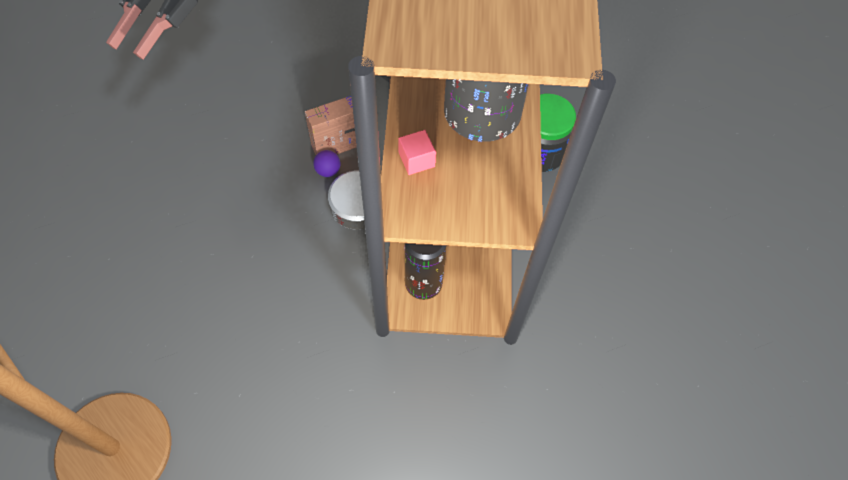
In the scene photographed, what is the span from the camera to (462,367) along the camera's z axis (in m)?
0.990

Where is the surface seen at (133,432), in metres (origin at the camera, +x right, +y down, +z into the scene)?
(-0.364, 0.241, 0.927)

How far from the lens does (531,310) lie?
1030mm

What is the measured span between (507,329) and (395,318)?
154 mm

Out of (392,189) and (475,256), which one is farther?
(475,256)

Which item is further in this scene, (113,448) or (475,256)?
(475,256)

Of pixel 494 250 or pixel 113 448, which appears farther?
pixel 494 250

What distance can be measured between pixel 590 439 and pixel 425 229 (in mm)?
382

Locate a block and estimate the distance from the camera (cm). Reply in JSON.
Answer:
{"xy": [417, 152], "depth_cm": 78.3}

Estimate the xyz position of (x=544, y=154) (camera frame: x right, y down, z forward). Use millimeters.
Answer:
(177, -126, 1089)

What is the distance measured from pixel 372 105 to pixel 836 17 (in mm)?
1098

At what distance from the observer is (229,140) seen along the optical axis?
1152 mm

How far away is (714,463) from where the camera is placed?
93.8 centimetres

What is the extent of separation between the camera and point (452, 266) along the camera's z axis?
1.050 meters

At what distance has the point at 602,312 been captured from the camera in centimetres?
103.1

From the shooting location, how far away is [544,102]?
1077mm

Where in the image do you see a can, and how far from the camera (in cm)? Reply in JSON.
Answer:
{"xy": [424, 269], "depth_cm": 93.4}

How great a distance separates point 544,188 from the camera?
1.123 meters

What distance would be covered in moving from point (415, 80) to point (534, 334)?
384mm
